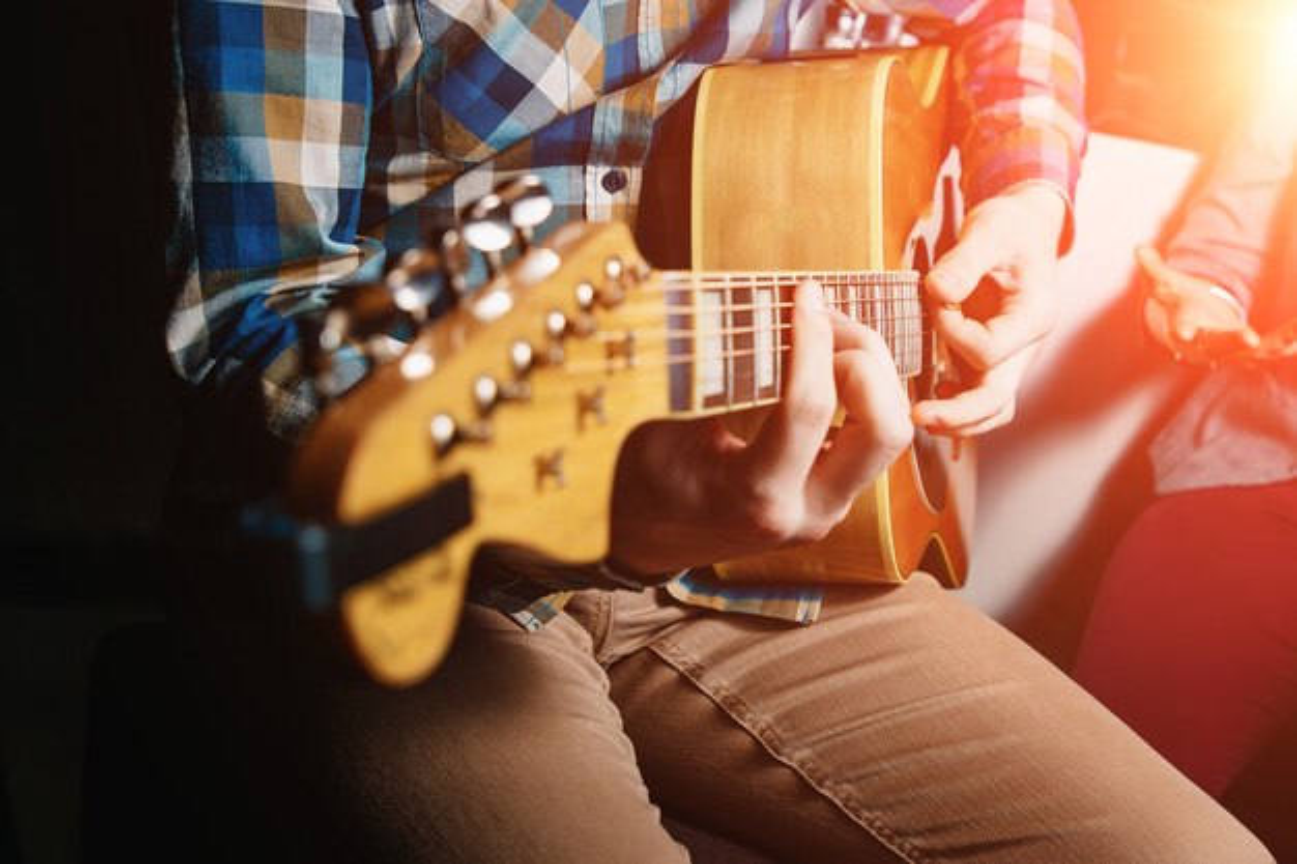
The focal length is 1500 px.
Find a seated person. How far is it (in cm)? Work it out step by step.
Location: (1217, 479)
Endpoints: (1186, 771), (1266, 94)
Size in the image = √((1266 − 1186)² + (771 − 94)²) = 682 px
Actual size ≈ 86.4 cm
Depth = focal length × actual size ÷ size in the image = 1500 × 86.4 ÷ 682 = 190.0 cm
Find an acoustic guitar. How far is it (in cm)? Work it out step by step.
Location: (661, 353)
Endpoints: (338, 620), (947, 160)
Size in the image = √((947 − 338)² + (620 − 160)²) = 763 px
Actual size ≈ 53.1 cm
Depth = focal length × actual size ÷ size in the image = 1500 × 53.1 ÷ 763 = 104.4 cm
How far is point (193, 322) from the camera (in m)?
1.266
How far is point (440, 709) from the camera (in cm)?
124.9
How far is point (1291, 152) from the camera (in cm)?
193.0
